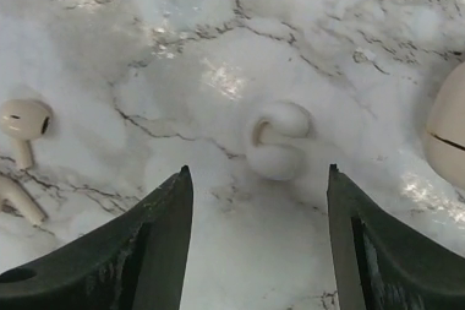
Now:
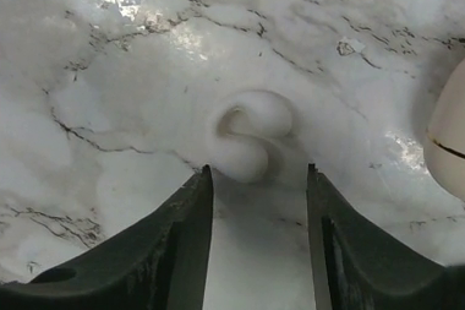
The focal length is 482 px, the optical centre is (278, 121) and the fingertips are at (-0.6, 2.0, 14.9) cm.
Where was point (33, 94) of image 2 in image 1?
[100, 86]
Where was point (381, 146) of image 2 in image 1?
[387, 140]
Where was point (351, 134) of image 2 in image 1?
[363, 129]
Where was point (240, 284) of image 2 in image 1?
[261, 263]
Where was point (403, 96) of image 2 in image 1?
[406, 98]
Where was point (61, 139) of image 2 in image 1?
[119, 125]
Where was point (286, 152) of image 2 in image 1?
[307, 147]
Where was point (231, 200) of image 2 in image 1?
[258, 184]
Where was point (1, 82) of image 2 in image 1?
[75, 75]
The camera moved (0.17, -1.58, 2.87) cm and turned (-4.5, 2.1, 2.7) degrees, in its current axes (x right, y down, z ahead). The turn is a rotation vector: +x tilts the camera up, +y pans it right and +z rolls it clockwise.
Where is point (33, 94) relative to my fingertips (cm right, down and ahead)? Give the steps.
In image 1: (100, 86)
Lens distortion: small
Without the rotation = (100, 86) rotated by (4.5, -2.1, -2.7) degrees = (76, 56)
Shift in x = 76 - 33 = 43 px
Pixels from centre = 76 - 278 = -202 px
Depth = (focal length * move right - pixels from centre * move ahead) / shift = (482 * 0.17 - (-202) * 2.87) / 43 = (81.94 - (-579.74)) / 43 = 661.68 / 43 = 15.4 cm
Right of the camera = (x - centre x) * depth / focal length = (33 - 278) * 15.4 / 482 = -7.8 cm
Down from the camera = (y - centre y) * depth / focal length = (94 - 121) * 15.4 / 482 = -0.9 cm
From the fingertips = (right, down, depth) - fingertips = (-7.8, -0.9, 15.4) - (-0.6, 2.0, 14.9) = (-7.2, -2.9, 0.5) cm
Between the fingers? no
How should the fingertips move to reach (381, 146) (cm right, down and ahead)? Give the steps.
In image 1: (387, 140)
Lens distortion: small
Without the rotation = (387, 140) rotated by (4.5, -2.1, -2.7) degrees = (368, 97)
Shift in y = 97 - 146 = -49 px
Pixels from centre = 97 - 121 = -24 px
Depth = (focal length * move down - pixels from centre * move ahead) / shift = (482 * (-1.58) - (-24) * 2.87) / (-49) = (-761.56 - (-68.88)) / (-49) = -692.68 / (-49) = 14.1 cm
Right of the camera = (x - centre x) * depth / focal length = (381 - 278) * 14.1 / 482 = 3.0 cm
Down from the camera = (y - centre y) * depth / focal length = (146 - 121) * 14.1 / 482 = 0.7 cm
From the fingertips = (right, down, depth) - fingertips = (3.0, 0.7, 14.1) - (-0.6, 2.0, 14.9) = (3.6, -1.3, -0.8) cm
Between the fingers? maybe
